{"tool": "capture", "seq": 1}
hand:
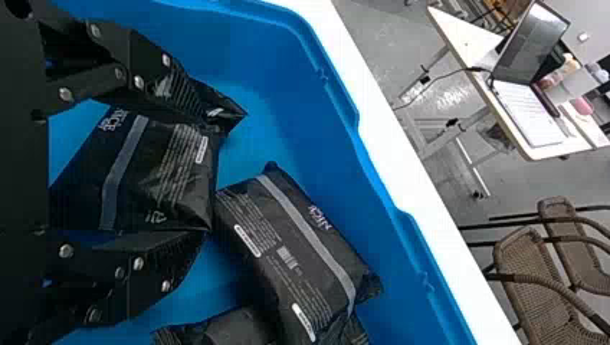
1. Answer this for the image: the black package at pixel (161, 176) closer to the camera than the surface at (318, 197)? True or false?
True
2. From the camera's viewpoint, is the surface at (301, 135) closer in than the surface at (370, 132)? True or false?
True
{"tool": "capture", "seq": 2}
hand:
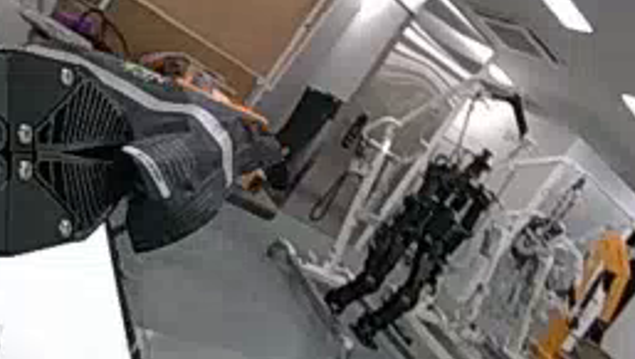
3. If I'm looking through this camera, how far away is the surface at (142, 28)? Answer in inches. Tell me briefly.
About 133.2 inches from the camera.
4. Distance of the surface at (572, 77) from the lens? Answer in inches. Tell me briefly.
Roughly 213.6 inches.
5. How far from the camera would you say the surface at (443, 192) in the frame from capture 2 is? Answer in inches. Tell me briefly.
Somewhere near 120.8 inches.
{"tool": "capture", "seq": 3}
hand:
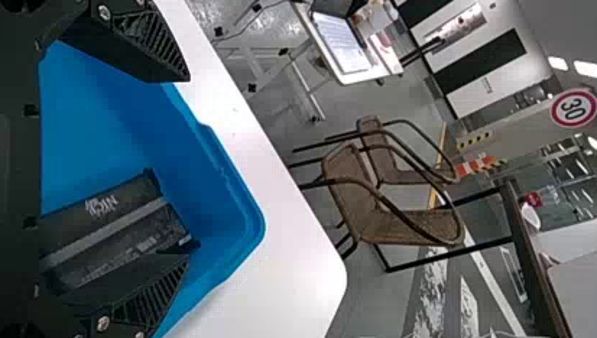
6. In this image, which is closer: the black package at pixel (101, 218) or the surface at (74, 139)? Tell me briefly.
The black package at pixel (101, 218) is nearer.
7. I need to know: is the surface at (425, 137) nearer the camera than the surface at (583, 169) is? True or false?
True
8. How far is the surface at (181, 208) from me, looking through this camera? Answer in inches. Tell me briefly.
It's 12.5 inches away.
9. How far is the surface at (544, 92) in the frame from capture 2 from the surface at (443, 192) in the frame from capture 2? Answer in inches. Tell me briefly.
About 160.0 inches.
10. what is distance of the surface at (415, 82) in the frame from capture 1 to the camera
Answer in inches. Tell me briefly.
Around 47.0 inches.
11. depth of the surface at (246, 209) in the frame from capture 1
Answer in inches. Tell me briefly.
Looks like 8.1 inches.
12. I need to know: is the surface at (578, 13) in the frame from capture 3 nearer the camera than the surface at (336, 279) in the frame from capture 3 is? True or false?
False
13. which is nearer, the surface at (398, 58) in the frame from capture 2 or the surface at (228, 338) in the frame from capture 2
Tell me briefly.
Going with the surface at (228, 338) in the frame from capture 2.
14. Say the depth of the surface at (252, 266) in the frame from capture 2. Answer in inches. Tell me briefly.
I'd estimate 130.1 inches.
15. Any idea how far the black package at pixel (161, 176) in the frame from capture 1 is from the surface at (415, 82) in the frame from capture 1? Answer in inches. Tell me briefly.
They're about 46.2 inches apart.
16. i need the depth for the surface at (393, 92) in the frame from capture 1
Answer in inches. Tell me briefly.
The camera is 83.0 inches from the surface at (393, 92) in the frame from capture 1.
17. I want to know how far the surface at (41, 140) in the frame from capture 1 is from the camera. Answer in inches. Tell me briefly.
I'd estimate 3.5 inches.
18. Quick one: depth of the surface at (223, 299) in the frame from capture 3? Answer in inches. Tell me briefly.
Roughly 13.0 inches from the viewpoint.
